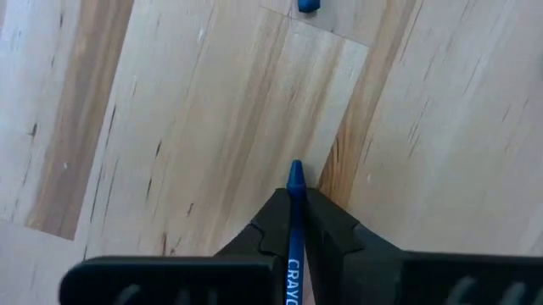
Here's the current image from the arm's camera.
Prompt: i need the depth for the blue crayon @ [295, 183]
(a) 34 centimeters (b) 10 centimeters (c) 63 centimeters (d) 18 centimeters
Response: b

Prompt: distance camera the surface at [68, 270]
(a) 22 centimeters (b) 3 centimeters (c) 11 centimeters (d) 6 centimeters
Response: c

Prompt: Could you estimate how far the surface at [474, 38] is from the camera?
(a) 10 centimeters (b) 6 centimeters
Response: a

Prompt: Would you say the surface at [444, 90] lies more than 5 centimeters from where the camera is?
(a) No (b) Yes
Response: b

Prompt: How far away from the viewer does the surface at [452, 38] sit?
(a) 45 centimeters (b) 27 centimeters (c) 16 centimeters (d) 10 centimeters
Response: d

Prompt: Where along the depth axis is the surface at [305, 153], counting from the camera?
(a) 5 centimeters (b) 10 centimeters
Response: b

